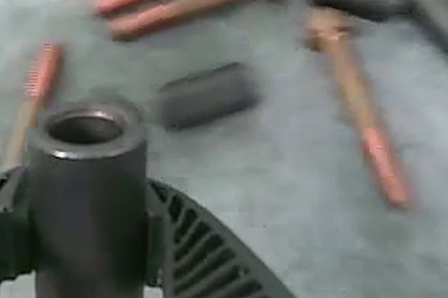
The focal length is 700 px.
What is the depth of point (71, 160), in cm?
11.2
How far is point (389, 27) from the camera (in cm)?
27.6
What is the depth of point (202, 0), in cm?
28.2
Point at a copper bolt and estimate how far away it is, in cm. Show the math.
Position in the image: (326, 22)
Edges: (319, 9), (392, 206)
Apparent span = sqrt((392 - 319)**2 + (206 - 9)**2) = 210 px
Real span ~ 7.6 cm
Depth = focal length * real span / apparent span = 700 * 7.6 / 210 = 25.3 cm
